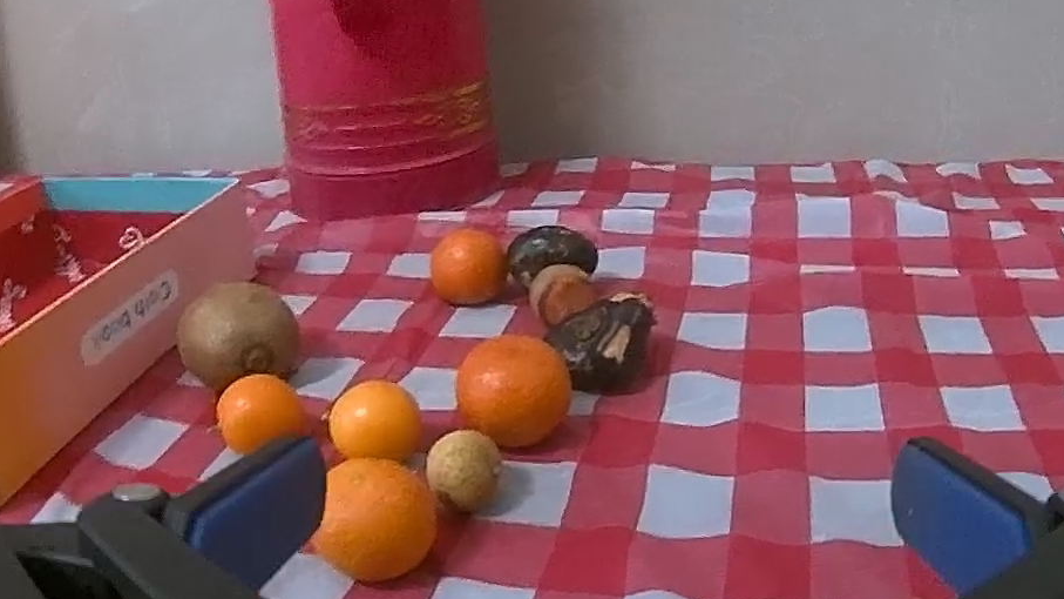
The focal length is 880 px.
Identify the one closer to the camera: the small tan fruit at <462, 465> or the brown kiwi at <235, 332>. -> The small tan fruit
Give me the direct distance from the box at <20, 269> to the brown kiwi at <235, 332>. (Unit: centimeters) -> Approx. 25 centimeters
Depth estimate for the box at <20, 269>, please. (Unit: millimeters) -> Approx. 466 millimeters
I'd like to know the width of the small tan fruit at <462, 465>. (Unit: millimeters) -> Approx. 24 millimeters
